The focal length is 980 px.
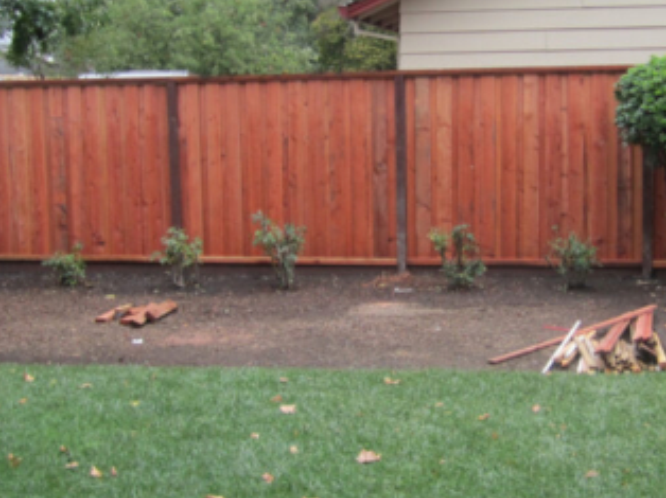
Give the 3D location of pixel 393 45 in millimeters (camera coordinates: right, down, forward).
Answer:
(1731, -5809, 27845)

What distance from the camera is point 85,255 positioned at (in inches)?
388

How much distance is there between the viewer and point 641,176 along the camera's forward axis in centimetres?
840

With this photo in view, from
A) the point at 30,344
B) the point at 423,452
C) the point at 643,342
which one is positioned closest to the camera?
the point at 423,452

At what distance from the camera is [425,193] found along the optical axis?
8.95 metres

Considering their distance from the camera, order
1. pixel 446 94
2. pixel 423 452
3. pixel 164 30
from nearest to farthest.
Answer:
pixel 423 452 → pixel 446 94 → pixel 164 30

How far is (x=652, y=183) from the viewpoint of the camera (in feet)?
27.1

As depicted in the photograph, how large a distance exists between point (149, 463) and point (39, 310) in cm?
436

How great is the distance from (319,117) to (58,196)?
276cm

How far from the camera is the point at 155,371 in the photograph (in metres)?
6.08

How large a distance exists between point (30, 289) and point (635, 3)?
653 centimetres

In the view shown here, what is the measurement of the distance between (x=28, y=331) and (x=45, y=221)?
263cm

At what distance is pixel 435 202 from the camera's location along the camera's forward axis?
892 centimetres

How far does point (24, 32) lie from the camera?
13.8m

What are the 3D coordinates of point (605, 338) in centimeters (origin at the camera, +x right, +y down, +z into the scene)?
(175, 57, 619)

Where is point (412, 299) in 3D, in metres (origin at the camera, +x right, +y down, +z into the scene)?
(0.67, 0.42, 8.17)

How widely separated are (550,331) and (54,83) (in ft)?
18.5

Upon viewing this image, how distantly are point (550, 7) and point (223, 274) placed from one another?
4.29 meters

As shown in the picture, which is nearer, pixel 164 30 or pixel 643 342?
pixel 643 342

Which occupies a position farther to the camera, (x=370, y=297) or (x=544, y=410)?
(x=370, y=297)

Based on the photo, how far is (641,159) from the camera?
8.38m

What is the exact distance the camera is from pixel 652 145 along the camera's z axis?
301 inches
